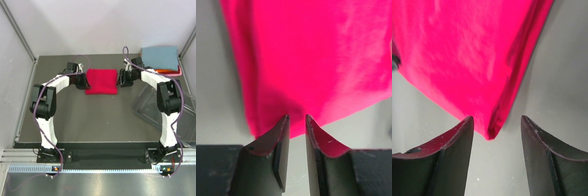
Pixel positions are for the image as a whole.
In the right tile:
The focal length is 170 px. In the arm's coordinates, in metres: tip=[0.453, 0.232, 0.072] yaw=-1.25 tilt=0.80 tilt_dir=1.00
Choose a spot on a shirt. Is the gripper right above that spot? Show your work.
Shirt: at (463, 49)
Spot straight below the gripper: (522, 103)
Gap right in the picture ≈ -0.060 m
Gap up in the picture ≈ 0.060 m
Picture right, in the arm's axes = (cos(yaw), sin(yaw)) = (cos(-1.25), sin(-1.25)) = (0.315, -0.949)
Picture up, in the arm's axes = (-sin(yaw), cos(yaw)) = (0.949, 0.315)
Move = gap right * picture right + gap up * picture up = -0.060 * (0.315, -0.949) + 0.060 * (0.949, 0.315) = (0.038, 0.076) m
New position = tip + move = (0.453, 0.232) + (0.038, 0.076) = (0.491, 0.308) m
Distance to move = sqrt(0.038^2 + 0.076^2) = 0.085 m
Lined up (within 0.02 m)? 0.085 >= 0.02, so no
